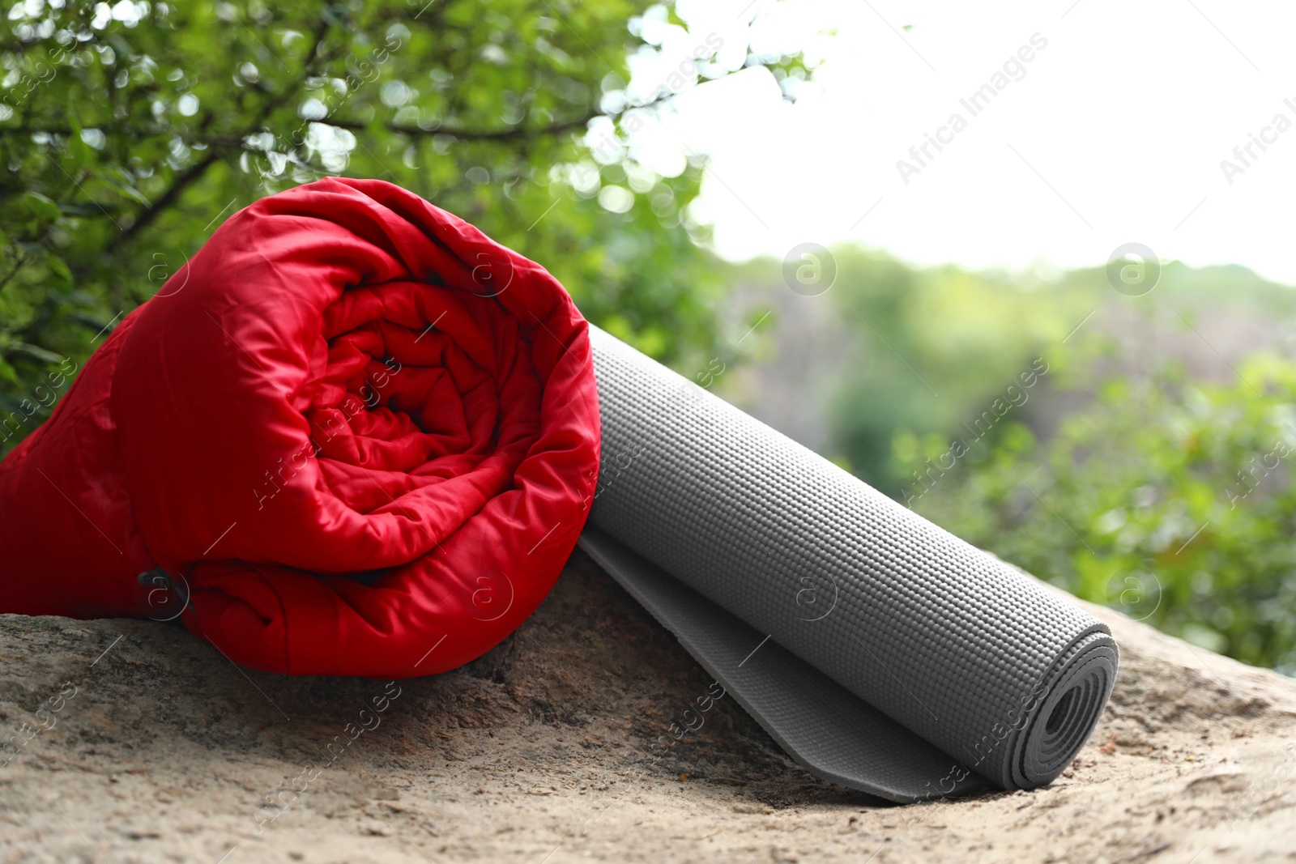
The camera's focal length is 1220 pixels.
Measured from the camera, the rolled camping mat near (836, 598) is 764 mm away.
